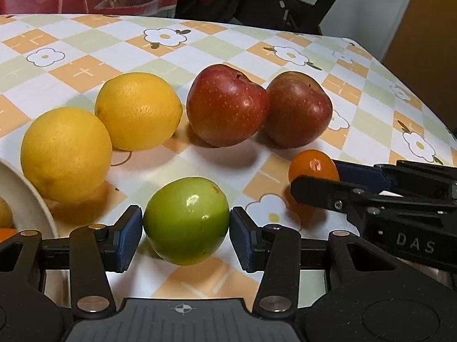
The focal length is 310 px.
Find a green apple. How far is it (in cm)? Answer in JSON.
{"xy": [186, 218], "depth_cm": 13.5}
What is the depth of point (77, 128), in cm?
16.4
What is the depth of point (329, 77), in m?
0.384
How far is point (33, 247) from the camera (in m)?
0.084
